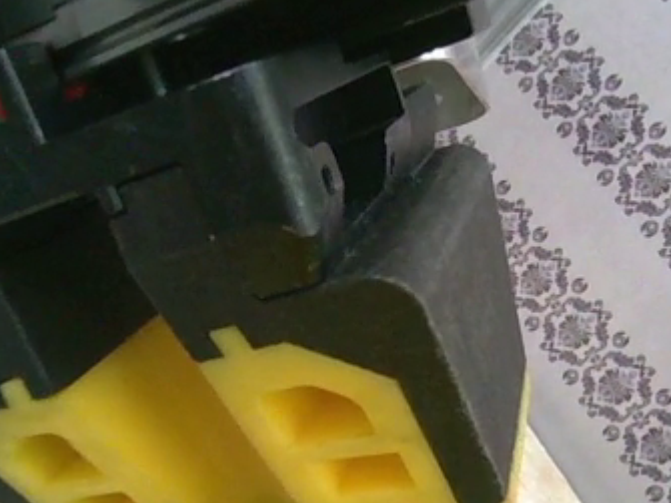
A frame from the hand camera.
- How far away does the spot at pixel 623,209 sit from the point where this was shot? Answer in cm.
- 69.0 cm
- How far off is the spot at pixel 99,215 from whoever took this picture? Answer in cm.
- 10.5 cm
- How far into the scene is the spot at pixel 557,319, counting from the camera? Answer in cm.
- 71.9 cm
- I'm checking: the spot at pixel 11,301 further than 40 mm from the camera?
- yes
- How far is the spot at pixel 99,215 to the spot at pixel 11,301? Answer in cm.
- 2.1 cm
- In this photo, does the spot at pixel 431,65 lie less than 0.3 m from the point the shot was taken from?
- yes
